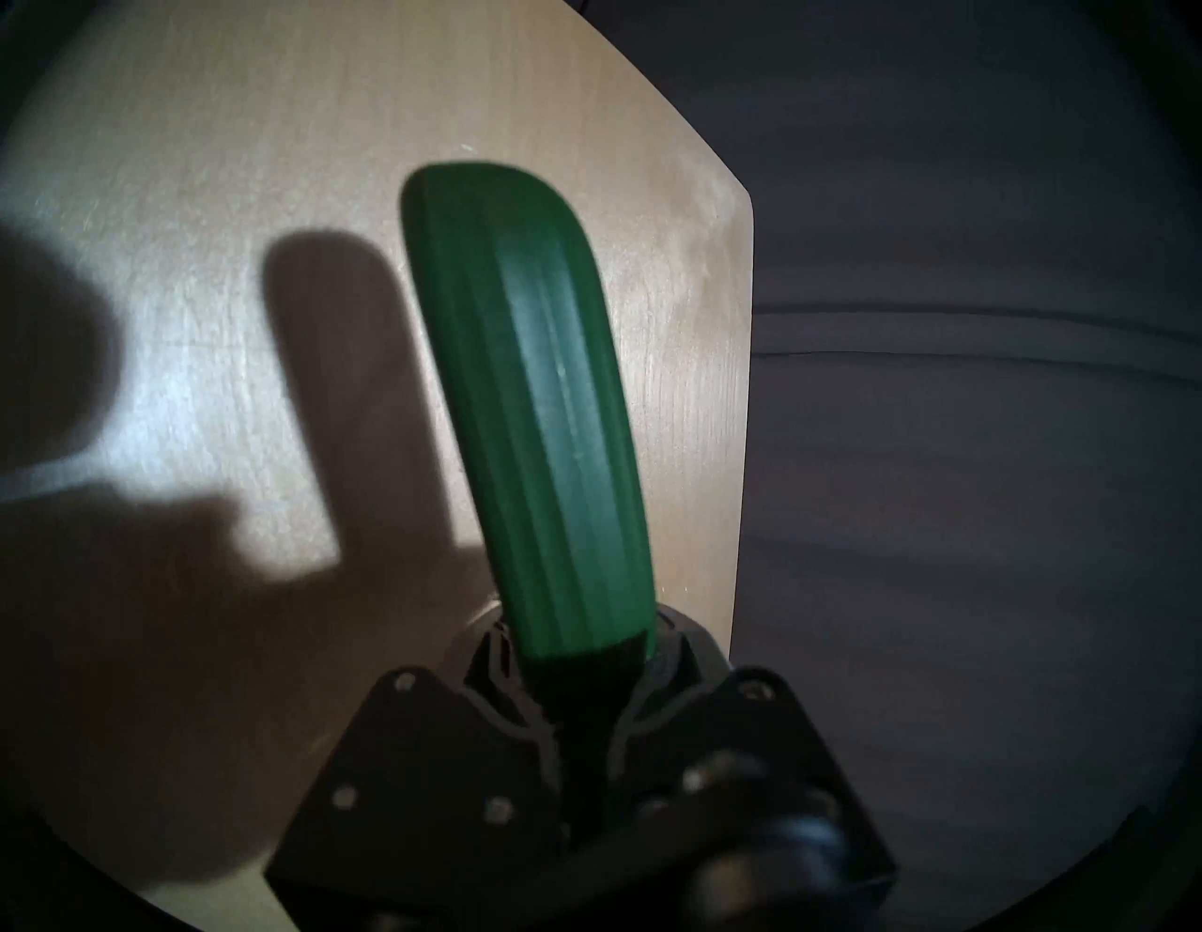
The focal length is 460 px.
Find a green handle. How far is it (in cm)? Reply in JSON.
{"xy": [503, 267], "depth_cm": 6.0}
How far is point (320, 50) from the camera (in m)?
0.071
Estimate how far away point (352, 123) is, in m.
0.081
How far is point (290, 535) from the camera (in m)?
0.083
